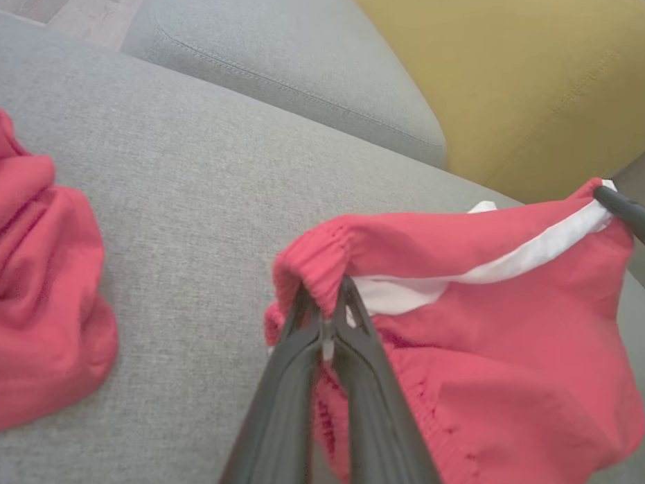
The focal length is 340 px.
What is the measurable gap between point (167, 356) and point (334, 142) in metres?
0.266

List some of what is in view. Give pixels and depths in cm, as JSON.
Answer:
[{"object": "yellow cushion", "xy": [527, 82], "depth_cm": 59.2}]

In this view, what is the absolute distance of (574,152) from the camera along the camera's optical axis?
0.608 meters

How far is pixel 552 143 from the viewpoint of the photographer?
592mm

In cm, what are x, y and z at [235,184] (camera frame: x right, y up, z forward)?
(-5.8, 3.8, 22.8)

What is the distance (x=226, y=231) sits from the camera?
0.198 meters

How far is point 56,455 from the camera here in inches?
4.24

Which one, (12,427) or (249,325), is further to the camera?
(249,325)

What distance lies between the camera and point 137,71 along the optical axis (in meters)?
0.276

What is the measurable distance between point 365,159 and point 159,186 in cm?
21.0

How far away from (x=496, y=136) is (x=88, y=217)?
677mm

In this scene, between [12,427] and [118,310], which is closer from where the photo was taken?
[12,427]

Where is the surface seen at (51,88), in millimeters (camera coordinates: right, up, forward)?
(-175, 99, 217)

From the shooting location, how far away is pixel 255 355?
0.519 ft

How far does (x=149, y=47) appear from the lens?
0.438 meters

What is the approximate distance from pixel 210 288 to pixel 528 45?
71.5cm

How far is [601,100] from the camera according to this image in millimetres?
536

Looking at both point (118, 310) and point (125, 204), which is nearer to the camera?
point (118, 310)
